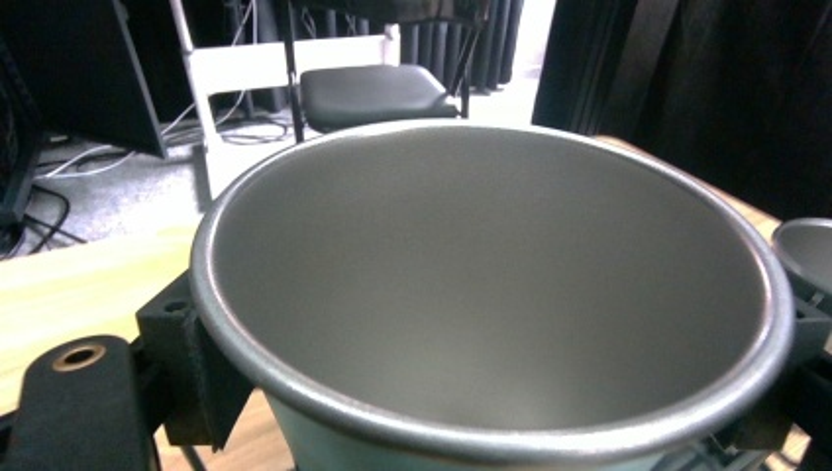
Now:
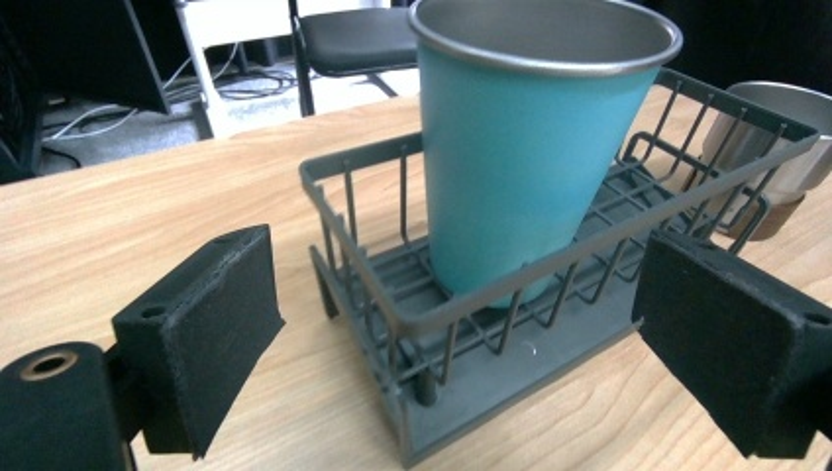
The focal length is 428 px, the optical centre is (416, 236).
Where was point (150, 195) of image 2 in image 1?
[28, 318]
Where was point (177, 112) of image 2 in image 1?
[177, 155]
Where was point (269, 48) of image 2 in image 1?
[277, 95]
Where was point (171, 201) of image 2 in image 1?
[52, 329]
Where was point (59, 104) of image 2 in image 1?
[61, 142]
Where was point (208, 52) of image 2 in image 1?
[213, 98]
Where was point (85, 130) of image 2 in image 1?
[81, 169]
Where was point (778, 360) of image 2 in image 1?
on the gripper
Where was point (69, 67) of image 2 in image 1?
[72, 108]
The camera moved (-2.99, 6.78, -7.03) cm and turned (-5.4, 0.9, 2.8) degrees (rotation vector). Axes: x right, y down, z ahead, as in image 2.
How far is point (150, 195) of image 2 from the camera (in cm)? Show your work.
In image 1: (28, 318)
Lens distortion: small
With the camera's turn undone = (28, 318) rotated by (5.4, -0.9, -2.8) degrees = (25, 297)
Shift in x = 25 - 150 = -125 px
Pixels from centre = 25 - 416 = -391 px
Depth = (focal length · move right - pixels from centre · move ahead) / shift = (428 · (-2.99) - (-391) · (-7.03)) / (-125) = (-1279.72 - 2748.73) / (-125) = -4028.45 / (-125) = 32.2 cm
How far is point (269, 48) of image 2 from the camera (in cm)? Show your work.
In image 1: (277, 95)
Lens distortion: small
With the camera's turn undone = (277, 95) rotated by (5.4, -0.9, -2.8) degrees = (256, 55)
Shift in x = 256 - 269 = -13 px
Pixels from centre = 256 - 416 = -160 px
Depth = (focal length · move right - pixels from centre · move ahead) / shift = (428 · (-2.99) - (-160) · (-7.03)) / (-13) = (-1279.72 - 1124.8) / (-13) = -2404.52 / (-13) = 185.0 cm
